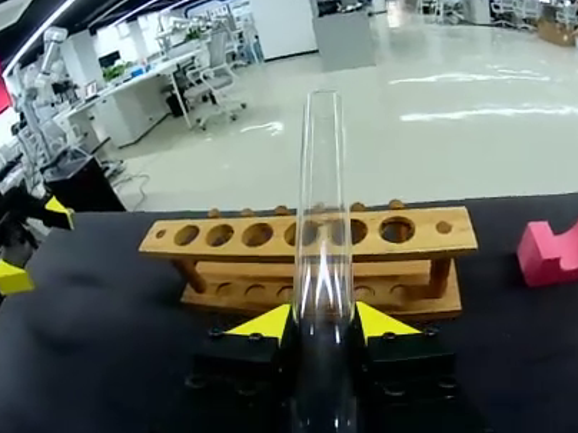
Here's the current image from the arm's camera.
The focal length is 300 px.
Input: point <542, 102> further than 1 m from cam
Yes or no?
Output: Yes.
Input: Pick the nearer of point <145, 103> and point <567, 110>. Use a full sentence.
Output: Between point <145, 103> and point <567, 110>, the lens is nearest to point <567, 110>.
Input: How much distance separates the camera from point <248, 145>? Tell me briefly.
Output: Along the camera's viewing axis, point <248, 145> is 2.37 m out.
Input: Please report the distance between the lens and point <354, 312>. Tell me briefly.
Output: The scene depth at point <354, 312> is 0.10 m.
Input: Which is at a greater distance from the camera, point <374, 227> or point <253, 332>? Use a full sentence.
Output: Of point <374, 227> and point <253, 332>, the more distant from the viewpoint is point <374, 227>.
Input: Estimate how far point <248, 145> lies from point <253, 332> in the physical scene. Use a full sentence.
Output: In the real scene, point <253, 332> and point <248, 145> are separated by 2.38 m, point to point.
